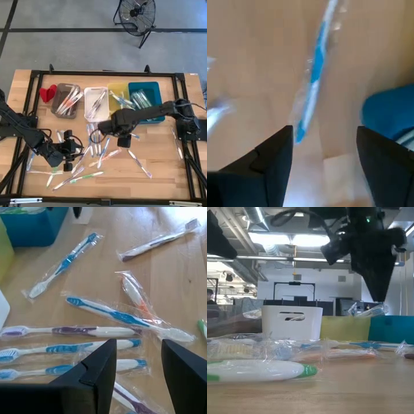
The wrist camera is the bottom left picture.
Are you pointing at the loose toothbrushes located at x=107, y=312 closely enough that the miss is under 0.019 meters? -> No
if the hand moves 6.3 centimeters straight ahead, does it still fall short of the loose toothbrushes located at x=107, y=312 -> Yes
